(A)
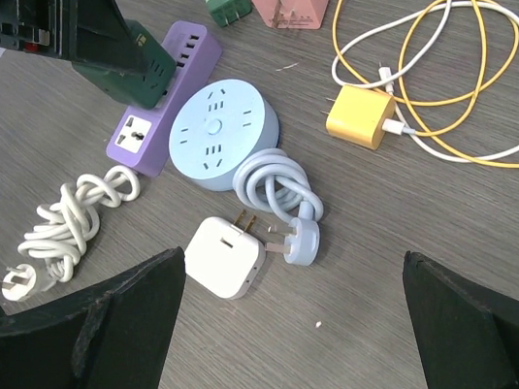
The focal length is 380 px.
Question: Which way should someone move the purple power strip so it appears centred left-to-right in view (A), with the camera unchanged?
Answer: right

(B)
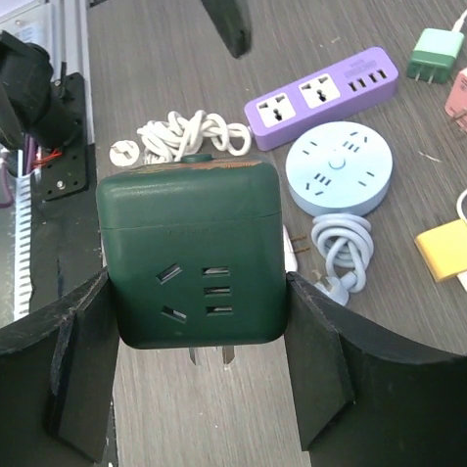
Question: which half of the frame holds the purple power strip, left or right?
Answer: right

